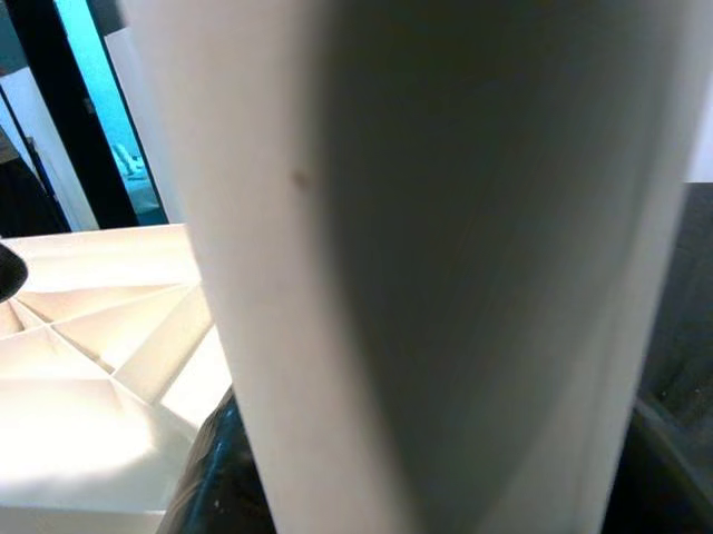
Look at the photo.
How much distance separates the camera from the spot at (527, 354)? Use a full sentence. From the lens, the spot at (527, 354) is about 1.6 in away.
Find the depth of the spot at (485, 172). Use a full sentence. The spot at (485, 172) appears at a camera distance of 1.3 in.
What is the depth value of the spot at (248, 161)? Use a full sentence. The z-distance from the camera to the spot at (248, 161) is 1.4 in.
